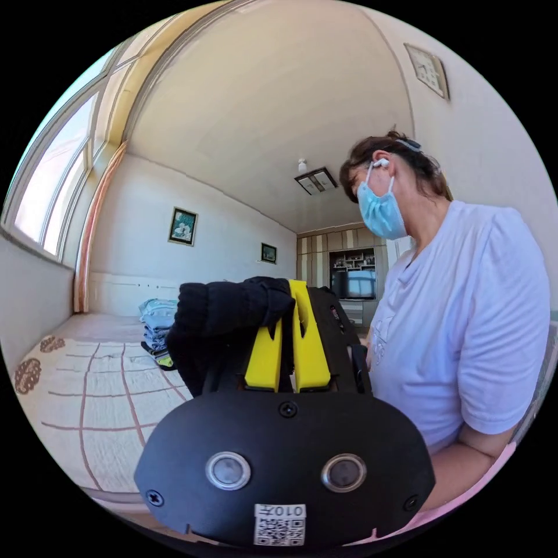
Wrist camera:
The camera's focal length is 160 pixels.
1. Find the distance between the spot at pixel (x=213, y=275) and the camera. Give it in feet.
I'd say 10.6 feet.
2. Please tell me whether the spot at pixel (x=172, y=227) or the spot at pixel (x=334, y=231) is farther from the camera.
The spot at pixel (x=334, y=231) is further away.
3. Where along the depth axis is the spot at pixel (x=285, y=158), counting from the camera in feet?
7.7 feet, roughly.
